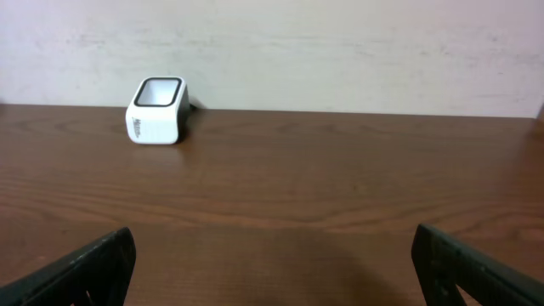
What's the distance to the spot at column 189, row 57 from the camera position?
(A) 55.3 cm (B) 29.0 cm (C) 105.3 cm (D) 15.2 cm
A
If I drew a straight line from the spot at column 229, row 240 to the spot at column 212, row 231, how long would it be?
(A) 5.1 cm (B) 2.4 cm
B
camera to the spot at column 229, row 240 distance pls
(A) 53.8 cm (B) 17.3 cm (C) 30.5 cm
C
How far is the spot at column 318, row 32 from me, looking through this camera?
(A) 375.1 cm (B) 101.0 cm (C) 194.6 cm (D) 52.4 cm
D
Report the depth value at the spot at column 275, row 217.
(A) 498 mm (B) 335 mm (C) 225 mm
B
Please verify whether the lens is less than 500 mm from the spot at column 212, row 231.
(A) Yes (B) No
A
